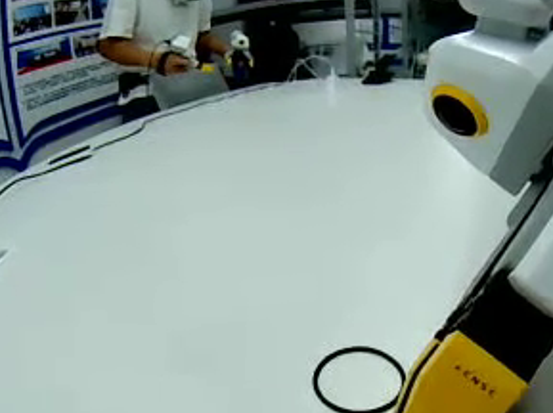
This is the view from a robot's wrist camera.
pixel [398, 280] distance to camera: 24.5 centimetres
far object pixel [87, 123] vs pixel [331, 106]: pixel [87, 123]
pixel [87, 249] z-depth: 37.4 centimetres
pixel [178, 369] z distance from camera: 20.0 centimetres
